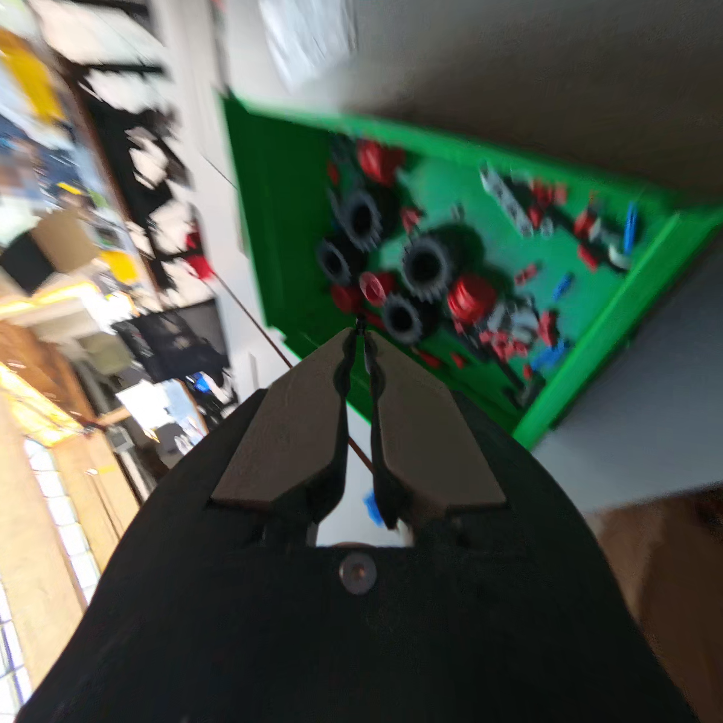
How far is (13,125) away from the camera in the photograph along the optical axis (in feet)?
4.91

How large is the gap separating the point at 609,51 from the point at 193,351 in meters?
1.63

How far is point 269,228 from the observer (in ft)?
0.98

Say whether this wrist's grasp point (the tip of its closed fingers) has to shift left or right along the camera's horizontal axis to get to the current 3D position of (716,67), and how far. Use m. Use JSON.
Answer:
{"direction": "right", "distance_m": 0.148}

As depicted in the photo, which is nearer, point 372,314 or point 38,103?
point 372,314

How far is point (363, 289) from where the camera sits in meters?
0.32

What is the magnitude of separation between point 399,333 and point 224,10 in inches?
14.77

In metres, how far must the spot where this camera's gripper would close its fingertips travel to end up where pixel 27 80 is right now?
1.93

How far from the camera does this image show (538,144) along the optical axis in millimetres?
179

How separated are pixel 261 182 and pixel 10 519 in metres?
5.70

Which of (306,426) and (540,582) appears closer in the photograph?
(540,582)

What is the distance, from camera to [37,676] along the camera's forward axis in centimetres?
306.4

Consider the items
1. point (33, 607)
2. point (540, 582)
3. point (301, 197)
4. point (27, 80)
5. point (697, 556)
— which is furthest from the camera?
point (33, 607)

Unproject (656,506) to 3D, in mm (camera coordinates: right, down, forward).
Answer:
(742, 365, 762)

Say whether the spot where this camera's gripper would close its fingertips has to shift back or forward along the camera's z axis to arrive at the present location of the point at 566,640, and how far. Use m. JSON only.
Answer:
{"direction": "back", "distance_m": 0.109}

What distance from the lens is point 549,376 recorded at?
0.780 feet

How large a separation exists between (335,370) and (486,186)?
0.595ft

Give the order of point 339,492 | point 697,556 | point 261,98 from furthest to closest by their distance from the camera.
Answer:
point 697,556, point 261,98, point 339,492

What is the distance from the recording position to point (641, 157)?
15.3cm

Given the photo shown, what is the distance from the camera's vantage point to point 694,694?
52.5cm

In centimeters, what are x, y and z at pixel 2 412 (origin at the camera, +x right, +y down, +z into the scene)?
(-496.5, 71.1, 419.5)

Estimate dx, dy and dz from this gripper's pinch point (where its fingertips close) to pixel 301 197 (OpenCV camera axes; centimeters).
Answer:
(-5.8, -14.6, 14.6)

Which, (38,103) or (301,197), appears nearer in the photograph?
(301,197)

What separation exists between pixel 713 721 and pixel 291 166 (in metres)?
1.04

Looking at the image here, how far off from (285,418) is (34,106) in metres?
1.97

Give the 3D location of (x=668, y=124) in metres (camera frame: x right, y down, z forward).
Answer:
(0.144, -0.111, 0.142)

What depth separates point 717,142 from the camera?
0.13 meters
